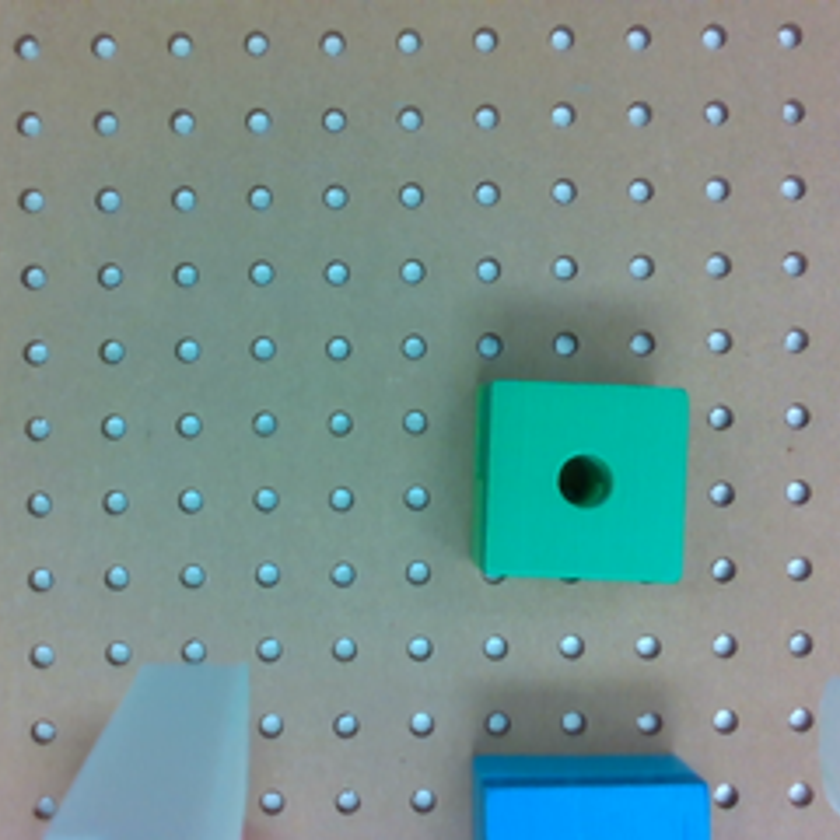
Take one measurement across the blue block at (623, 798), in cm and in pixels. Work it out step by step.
Physical size ≈ 7.1 cm
Endpoints: (474, 798), (708, 798)
Size in pixels = 708 - 474 = 234 px
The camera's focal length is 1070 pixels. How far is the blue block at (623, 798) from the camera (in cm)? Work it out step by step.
Distance = focal length × physical size / size in pixels = 1070 × 7.1 / 234 = 32.5 cm
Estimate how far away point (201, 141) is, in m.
0.360
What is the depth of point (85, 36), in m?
0.360
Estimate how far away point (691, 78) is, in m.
0.360
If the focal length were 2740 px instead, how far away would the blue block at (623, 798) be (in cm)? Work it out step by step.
Distance = focal length × physical size / size in pixels = 2740 × 7.1 / 234 = 83.1 cm
